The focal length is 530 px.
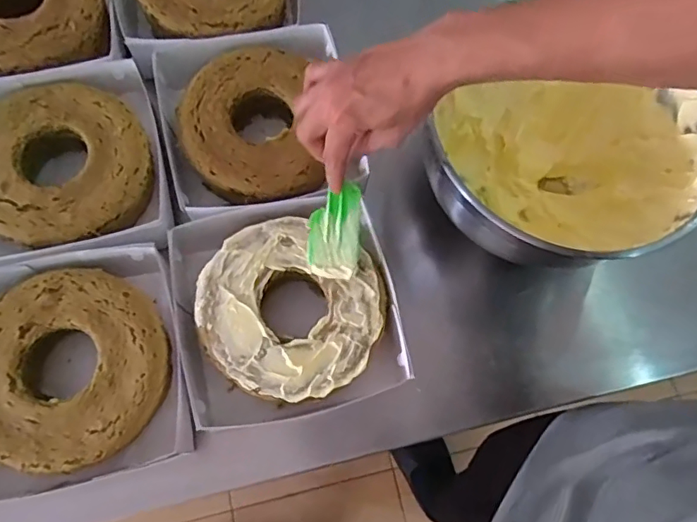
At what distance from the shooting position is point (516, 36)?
37.4 cm

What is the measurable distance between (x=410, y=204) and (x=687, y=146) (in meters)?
0.30

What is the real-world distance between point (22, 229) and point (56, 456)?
0.22 meters

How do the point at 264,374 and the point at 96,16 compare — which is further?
the point at 96,16

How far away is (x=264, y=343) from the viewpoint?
50.2cm

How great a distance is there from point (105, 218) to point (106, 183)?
3.8 centimetres

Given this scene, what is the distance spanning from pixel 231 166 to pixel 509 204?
13.22 inches

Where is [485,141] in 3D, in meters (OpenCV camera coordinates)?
(0.165, -0.143, 0.637)

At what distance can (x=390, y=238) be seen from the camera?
2.282 feet

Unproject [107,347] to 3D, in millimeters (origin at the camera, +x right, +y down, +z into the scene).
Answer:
(-227, 81, 499)

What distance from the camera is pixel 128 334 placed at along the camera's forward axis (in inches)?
19.79

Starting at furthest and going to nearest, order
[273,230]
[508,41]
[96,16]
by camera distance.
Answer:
[96,16] → [273,230] → [508,41]

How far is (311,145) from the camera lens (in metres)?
0.47

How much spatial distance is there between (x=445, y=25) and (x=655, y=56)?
0.473 feet

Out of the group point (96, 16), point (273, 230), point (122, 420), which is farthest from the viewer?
point (96, 16)

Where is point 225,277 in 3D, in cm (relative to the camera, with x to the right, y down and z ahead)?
(-12.1, 1.6, 52.2)

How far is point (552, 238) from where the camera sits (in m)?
0.62

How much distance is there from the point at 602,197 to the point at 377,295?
0.972 feet

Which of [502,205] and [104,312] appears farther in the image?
[502,205]

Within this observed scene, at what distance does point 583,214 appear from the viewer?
617mm

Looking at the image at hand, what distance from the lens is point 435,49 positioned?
39.8cm

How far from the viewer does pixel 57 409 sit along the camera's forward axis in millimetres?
479
